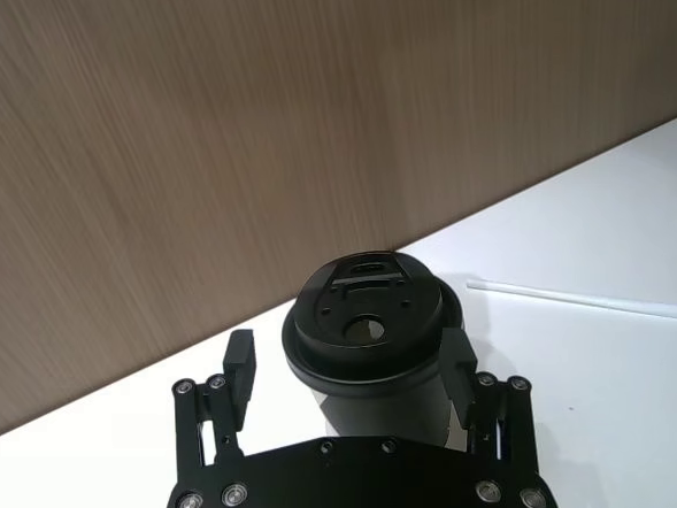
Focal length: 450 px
Q: How far is the spot at (137, 239) from me, looking through this camera? Give it in centimetres. Return JSON.
A: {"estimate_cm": 33.8}
Q: Looking at this photo, what's the depth of the spot at (115, 184)? Give it in centimetres. Return JSON.
A: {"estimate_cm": 31.6}
Q: Depth of the spot at (387, 414) from the viewer? Give it in centimetres. Return JSON.
A: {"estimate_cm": 20.0}
Q: Which sits closer to the camera, the spot at (83, 338) or the spot at (605, 392), in this frame? Return JSON.
A: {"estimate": "spot at (605, 392)"}
Q: Under 50 cm from the camera, the spot at (107, 160)? Return JSON.
A: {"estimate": true}
